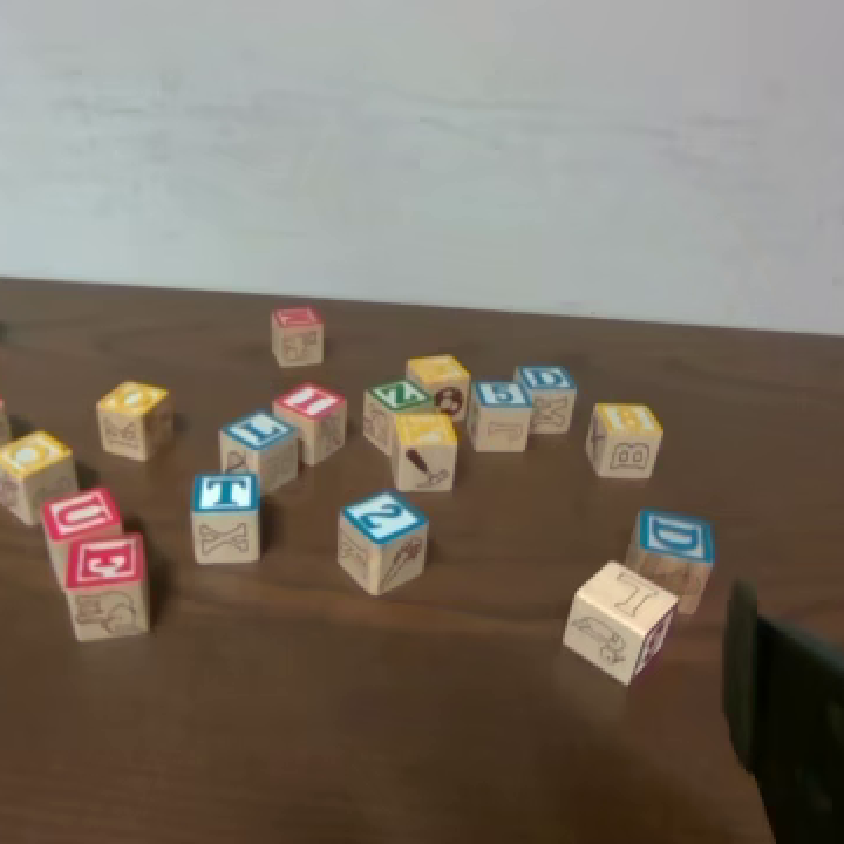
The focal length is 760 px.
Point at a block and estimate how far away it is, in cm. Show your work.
Pixel: (622, 606)
Edges: (593, 662), (644, 577)
Apparent size = √((644 - 593)² + (662 - 577)²) = 99 px
Real size ≈ 4.0 cm
Distance from the camera = focal length × real size / apparent size = 760 × 4.0 / 99 = 30.7 cm
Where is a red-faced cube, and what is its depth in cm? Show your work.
Pixel: (310, 409)
Edges: (298, 388), (336, 449)
Apparent size = √((336 - 298)² + (449 - 388)²) = 72 px
Real size ≈ 4.0 cm
Distance from the camera = focal length × real size / apparent size = 760 × 4.0 / 72 = 42.2 cm
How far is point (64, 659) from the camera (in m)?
0.306
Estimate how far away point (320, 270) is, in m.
0.613
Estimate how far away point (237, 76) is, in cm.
54.7
